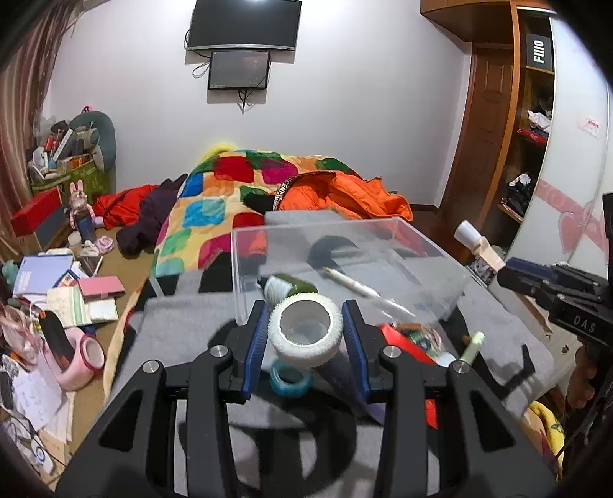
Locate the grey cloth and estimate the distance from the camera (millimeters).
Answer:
(179, 329), 224 millimeters

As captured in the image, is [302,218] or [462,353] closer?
[462,353]

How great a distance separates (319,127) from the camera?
1.638m

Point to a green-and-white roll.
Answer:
[286,286]

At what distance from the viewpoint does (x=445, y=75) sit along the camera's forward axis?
4.924 ft

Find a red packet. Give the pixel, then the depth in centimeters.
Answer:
(402,338), 19.0 centimeters

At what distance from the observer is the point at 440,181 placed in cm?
223.2

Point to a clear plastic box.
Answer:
[437, 245]

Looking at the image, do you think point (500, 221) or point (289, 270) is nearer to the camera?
point (289, 270)

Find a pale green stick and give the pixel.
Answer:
(472, 345)

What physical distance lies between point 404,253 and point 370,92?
1.752m

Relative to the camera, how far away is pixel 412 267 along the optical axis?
335mm

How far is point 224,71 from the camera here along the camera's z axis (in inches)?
45.43

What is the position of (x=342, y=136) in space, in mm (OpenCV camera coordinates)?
(283, -884, 1725)

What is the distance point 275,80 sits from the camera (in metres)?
1.340

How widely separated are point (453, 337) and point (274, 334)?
0.251 meters

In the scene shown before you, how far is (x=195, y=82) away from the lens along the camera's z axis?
3.892 feet

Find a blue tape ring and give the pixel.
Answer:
(290, 379)

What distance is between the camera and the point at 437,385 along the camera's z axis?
0.197 feet

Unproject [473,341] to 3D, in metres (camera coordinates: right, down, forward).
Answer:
(0.204, 0.115, 0.219)

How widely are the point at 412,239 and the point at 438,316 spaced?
0.122 m

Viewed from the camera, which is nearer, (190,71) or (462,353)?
(462,353)

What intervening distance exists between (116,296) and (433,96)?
8.465 feet
